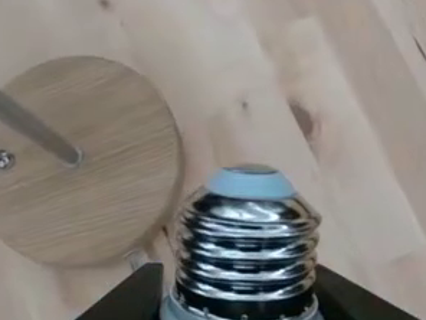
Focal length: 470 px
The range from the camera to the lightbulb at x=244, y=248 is 3.1 inches.
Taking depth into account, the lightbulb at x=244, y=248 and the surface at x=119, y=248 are 8.2 inches apart.
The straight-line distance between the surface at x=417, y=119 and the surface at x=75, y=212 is 9.1 inches.
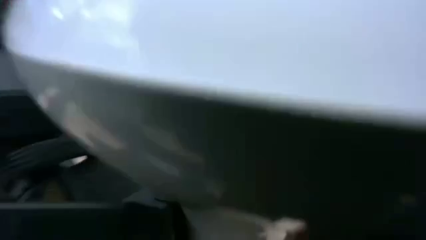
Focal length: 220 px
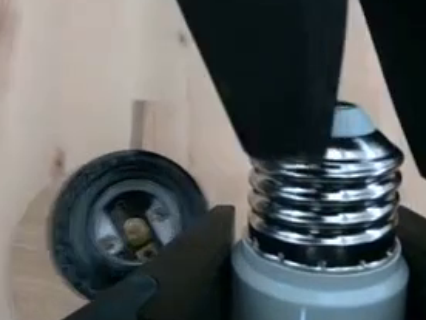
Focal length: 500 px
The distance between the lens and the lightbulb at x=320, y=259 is 3.0 inches.
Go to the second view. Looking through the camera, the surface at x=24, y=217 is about 1.4 inches away.
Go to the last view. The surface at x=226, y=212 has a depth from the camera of 3.9 inches.
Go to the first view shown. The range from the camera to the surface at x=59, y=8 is 13.8 inches.
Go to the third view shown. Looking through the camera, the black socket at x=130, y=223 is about 7.1 inches away.
